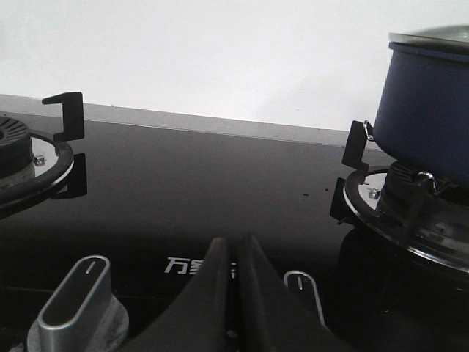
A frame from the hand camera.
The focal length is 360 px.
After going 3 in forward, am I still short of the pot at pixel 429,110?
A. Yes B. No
A.
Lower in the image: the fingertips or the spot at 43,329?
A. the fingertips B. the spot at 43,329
B.
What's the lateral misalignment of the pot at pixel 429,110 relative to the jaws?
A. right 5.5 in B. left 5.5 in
A.
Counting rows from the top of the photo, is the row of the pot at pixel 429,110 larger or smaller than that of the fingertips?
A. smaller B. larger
A.
